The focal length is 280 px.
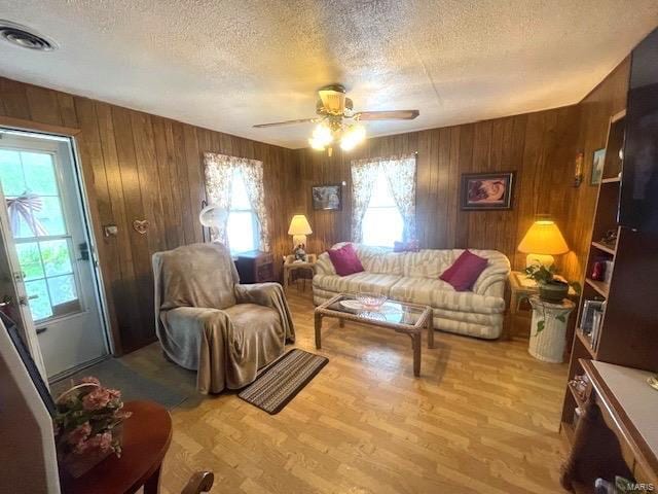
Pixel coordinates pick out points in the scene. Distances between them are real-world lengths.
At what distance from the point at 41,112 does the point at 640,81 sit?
365cm

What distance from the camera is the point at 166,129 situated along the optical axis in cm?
292

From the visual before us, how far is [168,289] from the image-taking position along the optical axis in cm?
236

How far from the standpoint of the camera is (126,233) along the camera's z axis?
266 centimetres

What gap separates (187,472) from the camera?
1.49 meters

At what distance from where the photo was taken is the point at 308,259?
4449 millimetres

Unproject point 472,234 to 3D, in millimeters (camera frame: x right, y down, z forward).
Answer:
(1815, -163, 3500)

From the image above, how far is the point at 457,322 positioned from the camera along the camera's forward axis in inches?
112

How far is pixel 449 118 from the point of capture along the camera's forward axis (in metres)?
3.18

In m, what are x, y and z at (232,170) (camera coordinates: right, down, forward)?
(-1.27, -1.01, 3.65)

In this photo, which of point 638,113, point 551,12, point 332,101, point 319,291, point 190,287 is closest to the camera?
point 638,113

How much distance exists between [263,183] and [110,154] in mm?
1909

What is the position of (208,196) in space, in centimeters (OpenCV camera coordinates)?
(-148, -62, 338)

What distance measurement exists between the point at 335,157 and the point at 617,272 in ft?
11.7

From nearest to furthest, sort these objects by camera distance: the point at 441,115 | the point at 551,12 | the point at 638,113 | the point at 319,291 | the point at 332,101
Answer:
the point at 638,113 → the point at 551,12 → the point at 332,101 → the point at 441,115 → the point at 319,291

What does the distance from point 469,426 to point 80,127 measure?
12.1 feet

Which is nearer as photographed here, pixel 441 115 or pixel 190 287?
pixel 190 287

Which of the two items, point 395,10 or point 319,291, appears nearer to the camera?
point 395,10

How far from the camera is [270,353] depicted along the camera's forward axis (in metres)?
2.46

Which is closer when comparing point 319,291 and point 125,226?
point 125,226

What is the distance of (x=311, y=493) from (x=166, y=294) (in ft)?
5.97

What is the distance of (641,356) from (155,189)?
3.77 meters

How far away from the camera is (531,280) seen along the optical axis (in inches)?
110
